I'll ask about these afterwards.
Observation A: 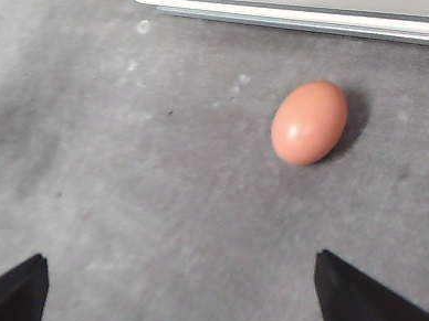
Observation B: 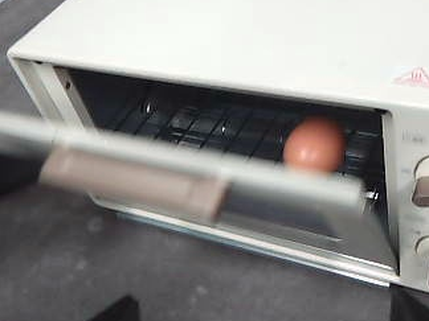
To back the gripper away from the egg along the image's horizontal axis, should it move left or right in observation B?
Left.
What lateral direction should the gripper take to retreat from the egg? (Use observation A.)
Left.
